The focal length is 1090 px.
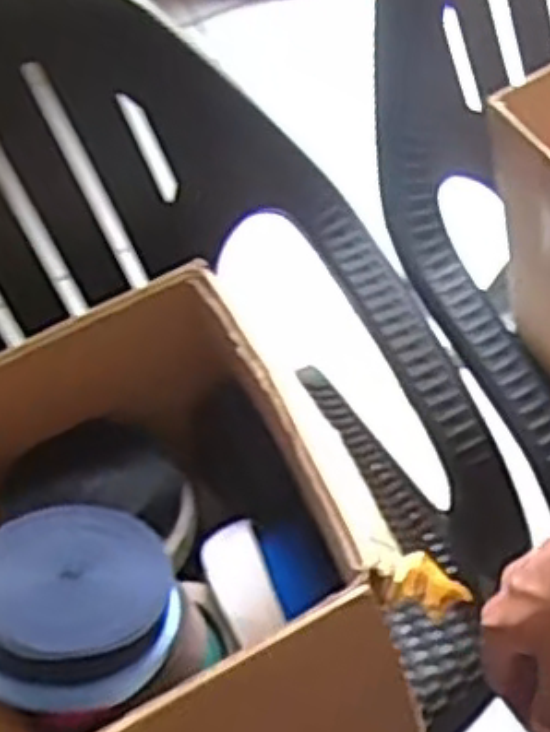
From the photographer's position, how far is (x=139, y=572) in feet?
2.660

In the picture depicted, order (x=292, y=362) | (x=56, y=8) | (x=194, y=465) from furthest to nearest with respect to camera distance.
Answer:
(x=292, y=362)
(x=194, y=465)
(x=56, y=8)

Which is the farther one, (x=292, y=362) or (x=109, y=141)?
(x=292, y=362)

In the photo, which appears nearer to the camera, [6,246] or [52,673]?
[52,673]

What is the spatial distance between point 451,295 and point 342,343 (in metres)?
0.188

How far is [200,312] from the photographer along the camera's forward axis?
1031 millimetres

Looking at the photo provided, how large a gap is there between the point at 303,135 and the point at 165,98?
96.4cm

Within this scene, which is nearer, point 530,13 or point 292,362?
point 530,13

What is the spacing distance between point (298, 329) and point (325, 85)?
0.887 m

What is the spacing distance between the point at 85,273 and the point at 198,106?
20.6 cm

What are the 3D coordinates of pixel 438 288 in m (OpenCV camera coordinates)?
(0.156, -0.074, 1.032)

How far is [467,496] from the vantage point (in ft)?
3.338

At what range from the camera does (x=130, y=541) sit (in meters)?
0.827

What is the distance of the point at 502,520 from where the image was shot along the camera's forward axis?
100.1 cm

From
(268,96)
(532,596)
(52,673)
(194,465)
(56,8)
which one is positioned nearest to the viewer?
(532,596)

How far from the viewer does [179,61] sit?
1.020 meters

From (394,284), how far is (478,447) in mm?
170

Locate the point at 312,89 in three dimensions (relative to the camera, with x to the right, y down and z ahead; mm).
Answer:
(67, -504, 1945)

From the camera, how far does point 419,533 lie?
43.05 inches

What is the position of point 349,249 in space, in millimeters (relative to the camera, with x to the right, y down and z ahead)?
(72, -113, 1047)

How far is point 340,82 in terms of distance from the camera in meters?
1.941

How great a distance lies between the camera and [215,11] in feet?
5.932

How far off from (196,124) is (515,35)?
0.335 m
